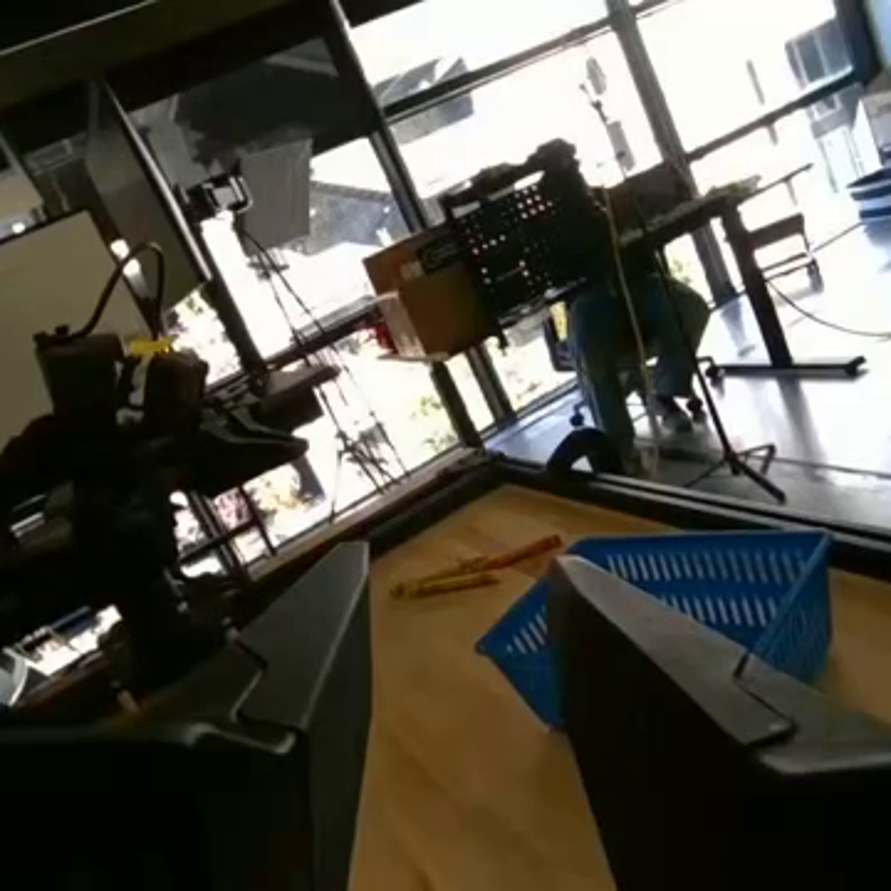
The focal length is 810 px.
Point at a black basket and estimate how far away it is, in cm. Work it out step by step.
Position in the image: (528, 223)
Opposite edges: (502, 169), (559, 298)
Span in the image = sqrt((559 - 502)^2 + (298 - 169)^2) = 141 px
Real span ≈ 46.2 cm
Distance = focal length * real span / span in the image = 810 * 46.2 / 141 = 265.4 cm
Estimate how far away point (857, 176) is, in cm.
449.5
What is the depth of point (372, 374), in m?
3.536
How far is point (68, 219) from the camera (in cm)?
274.9
